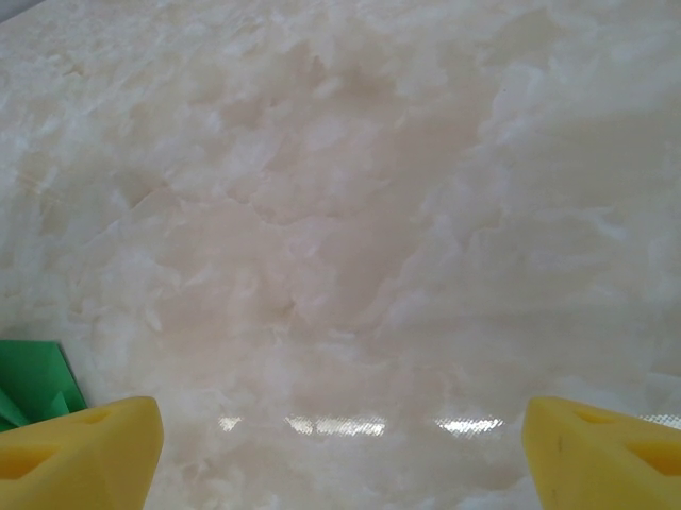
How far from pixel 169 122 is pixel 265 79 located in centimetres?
7.5

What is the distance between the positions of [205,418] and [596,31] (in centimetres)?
26.6

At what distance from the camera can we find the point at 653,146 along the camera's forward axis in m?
0.17

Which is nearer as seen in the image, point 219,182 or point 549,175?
point 549,175

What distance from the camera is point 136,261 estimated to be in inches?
10.15

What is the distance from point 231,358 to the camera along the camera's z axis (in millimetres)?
214

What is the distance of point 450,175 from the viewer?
0.20m

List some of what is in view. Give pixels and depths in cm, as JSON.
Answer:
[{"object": "worktop", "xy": [362, 426], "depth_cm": 18.0}]

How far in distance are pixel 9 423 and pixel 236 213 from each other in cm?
18.0

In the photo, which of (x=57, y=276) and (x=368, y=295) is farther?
(x=57, y=276)

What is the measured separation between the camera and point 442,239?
192 millimetres

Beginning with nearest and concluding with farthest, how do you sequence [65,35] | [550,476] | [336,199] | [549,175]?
[550,476], [549,175], [336,199], [65,35]

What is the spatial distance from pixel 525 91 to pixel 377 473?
0.611 feet

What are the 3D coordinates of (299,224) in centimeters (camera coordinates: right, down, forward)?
(-2.2, -1.9, 22.2)

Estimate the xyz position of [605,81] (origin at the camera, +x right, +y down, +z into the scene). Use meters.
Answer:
(0.120, -0.081, 0.187)

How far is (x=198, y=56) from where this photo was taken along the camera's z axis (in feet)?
0.96

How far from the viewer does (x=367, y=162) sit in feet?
0.72

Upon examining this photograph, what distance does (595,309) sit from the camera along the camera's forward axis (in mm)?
162
